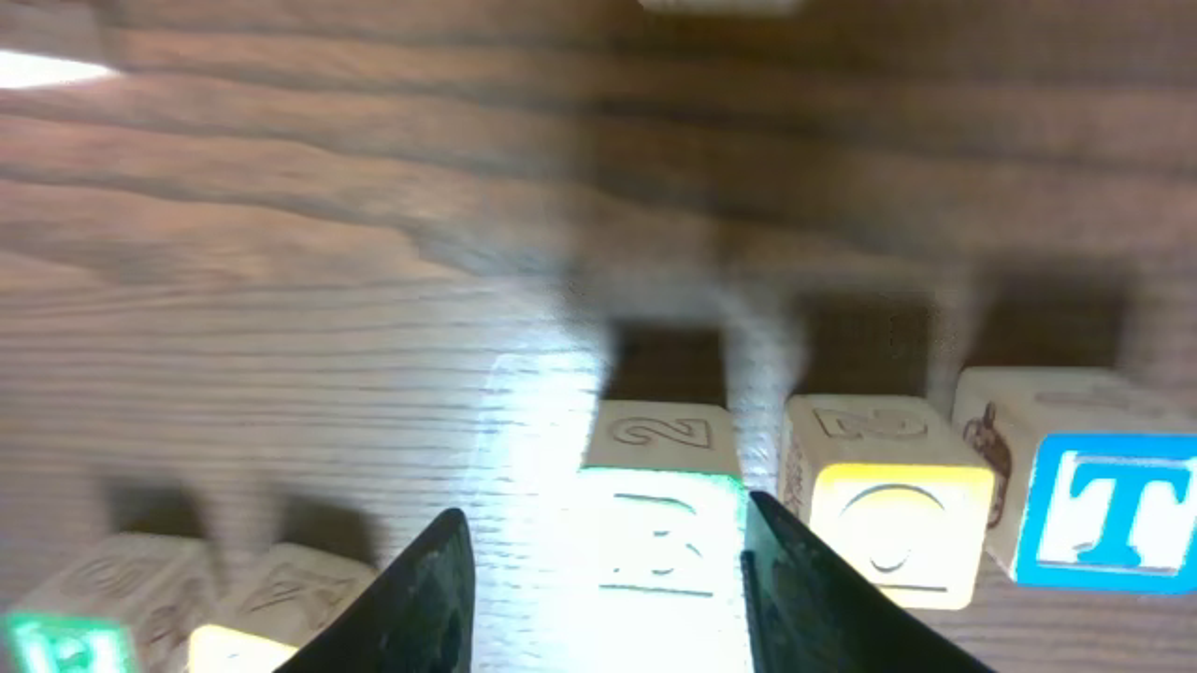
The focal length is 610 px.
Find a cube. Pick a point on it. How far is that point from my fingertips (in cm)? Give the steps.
Where the fingertips would meet: at (591, 556), depth ≈ 9.5 cm
Cube: at (1087, 440), depth ≈ 9.8 cm
Ahead = object depth - fingertip depth = 9.8 - 9.5 = 0.3 cm
Right of the fingertips ≈ 8.1 cm
Down from the fingertips ≈ -1.7 cm
Distance = √(ahead² + right² + down²) = √(0.3² + 8.1² + (-1.7)²) = 8.3 cm
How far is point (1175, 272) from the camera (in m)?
0.117
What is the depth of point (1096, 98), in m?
0.110
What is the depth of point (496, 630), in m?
0.162
